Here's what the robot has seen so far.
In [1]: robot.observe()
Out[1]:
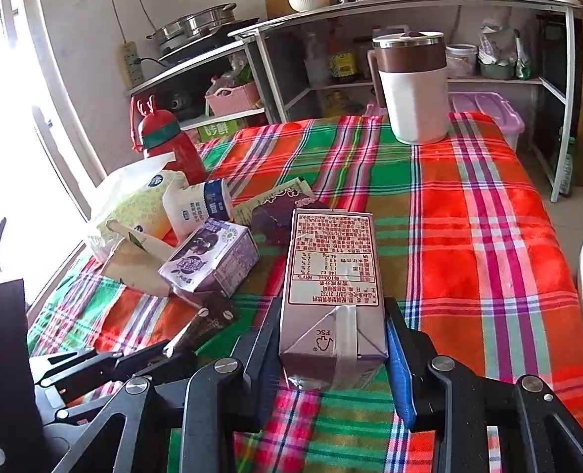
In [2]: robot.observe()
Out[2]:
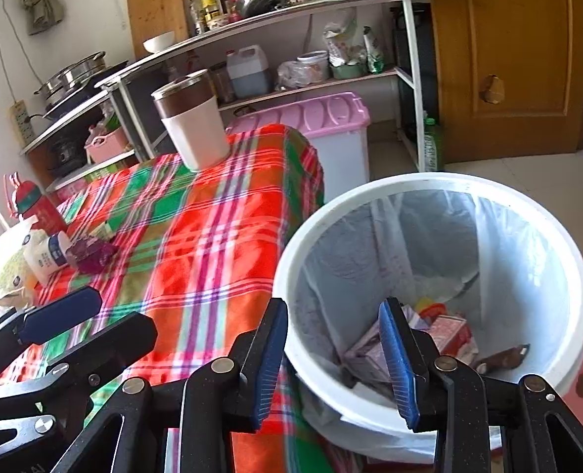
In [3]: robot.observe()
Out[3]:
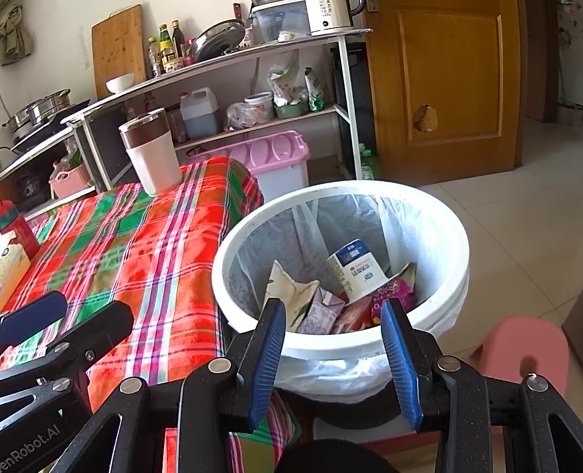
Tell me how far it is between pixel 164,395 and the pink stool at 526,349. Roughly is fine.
611 millimetres.

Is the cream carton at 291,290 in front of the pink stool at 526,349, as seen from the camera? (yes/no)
Yes.

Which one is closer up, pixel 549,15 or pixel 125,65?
Pixel 125,65.

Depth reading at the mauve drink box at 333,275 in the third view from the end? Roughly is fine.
113 millimetres.

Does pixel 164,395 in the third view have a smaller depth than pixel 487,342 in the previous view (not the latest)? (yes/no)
Yes.

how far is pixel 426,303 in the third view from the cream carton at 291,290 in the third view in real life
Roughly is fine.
176 millimetres.

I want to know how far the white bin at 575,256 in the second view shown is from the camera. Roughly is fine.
150 millimetres.

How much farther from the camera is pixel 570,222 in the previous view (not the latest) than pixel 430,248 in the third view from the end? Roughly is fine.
503 millimetres.

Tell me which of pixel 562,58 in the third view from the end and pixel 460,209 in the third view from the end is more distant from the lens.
Pixel 562,58 in the third view from the end.

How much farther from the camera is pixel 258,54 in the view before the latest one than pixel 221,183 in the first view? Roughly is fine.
738 millimetres.

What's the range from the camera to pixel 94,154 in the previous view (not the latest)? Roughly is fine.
1020 millimetres.

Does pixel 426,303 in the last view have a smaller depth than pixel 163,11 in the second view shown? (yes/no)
Yes.

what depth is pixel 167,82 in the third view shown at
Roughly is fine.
963 millimetres.

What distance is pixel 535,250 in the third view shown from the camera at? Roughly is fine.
815 millimetres.

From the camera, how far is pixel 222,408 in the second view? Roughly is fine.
65 millimetres.

